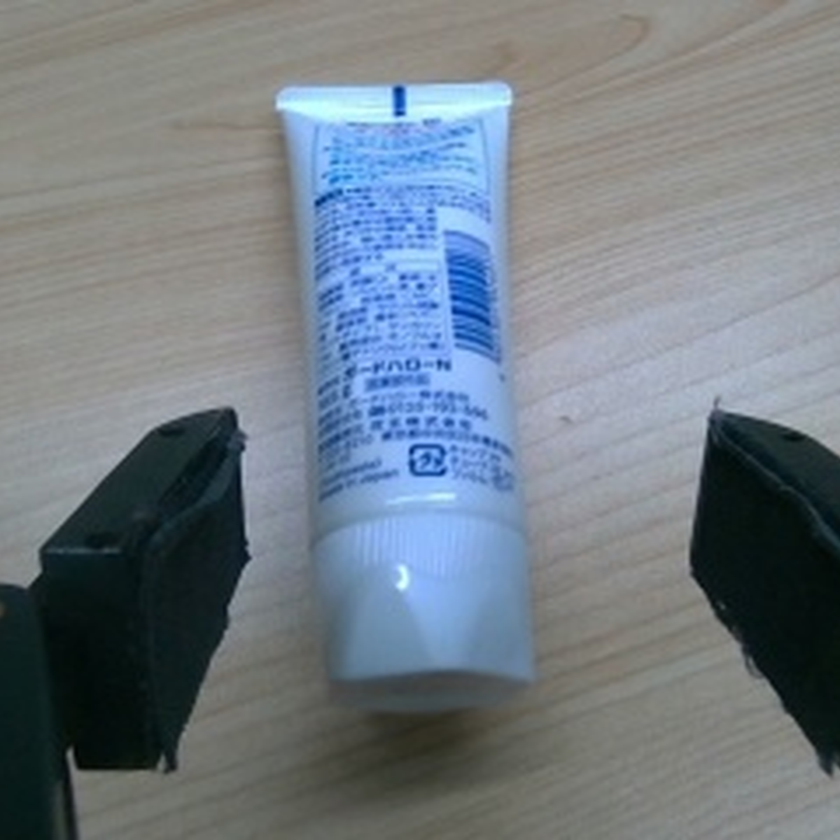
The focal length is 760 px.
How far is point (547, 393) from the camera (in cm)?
17.4
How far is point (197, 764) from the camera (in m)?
0.145
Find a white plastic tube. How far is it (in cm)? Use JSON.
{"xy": [397, 148], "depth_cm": 18.3}
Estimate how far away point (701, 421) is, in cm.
17.1
